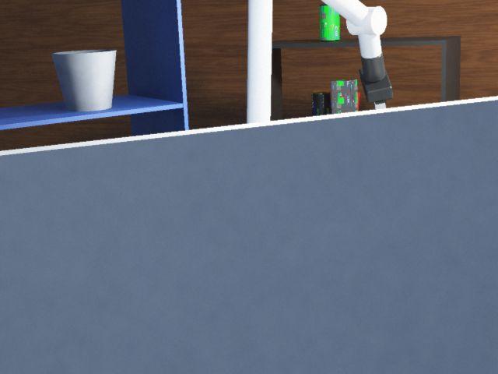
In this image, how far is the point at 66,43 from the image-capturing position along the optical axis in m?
4.03

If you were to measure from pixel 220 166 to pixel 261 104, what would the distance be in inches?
25.63

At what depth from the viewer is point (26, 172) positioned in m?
0.58

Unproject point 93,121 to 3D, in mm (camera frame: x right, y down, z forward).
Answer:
(-832, -352, 4071)

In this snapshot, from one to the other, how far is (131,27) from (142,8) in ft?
0.17

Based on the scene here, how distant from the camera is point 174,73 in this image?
1.05 m

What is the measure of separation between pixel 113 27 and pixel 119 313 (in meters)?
3.42

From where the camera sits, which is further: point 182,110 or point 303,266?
point 182,110

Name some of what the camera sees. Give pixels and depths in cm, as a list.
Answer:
- cup [85, 79]: 98.8 cm

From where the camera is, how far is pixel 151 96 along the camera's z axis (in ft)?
3.69

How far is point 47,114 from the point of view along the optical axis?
0.99 metres

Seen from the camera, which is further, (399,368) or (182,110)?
(182,110)

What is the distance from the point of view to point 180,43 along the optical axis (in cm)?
102.4

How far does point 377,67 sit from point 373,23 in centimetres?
10.0

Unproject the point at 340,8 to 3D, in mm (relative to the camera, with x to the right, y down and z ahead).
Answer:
(167, -326, 1388)

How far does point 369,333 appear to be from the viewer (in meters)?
0.75

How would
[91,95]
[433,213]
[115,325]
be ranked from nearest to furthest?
[115,325] < [433,213] < [91,95]

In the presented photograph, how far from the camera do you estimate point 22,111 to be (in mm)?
1040
